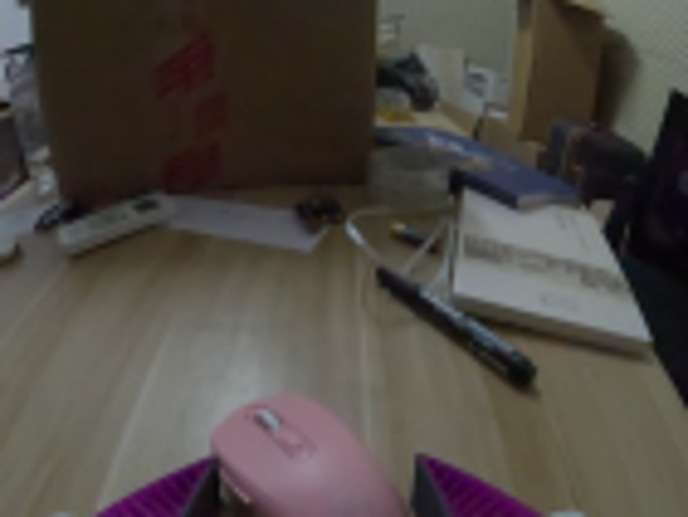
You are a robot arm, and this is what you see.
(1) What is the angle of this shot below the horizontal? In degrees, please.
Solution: 31°
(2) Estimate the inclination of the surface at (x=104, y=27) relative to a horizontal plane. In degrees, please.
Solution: 89°
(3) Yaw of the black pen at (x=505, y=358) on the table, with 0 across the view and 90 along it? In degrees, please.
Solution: 51°
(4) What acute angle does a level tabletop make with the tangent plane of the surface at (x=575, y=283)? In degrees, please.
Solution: 1°
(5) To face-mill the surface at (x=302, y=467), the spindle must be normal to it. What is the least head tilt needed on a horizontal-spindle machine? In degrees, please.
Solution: 80°
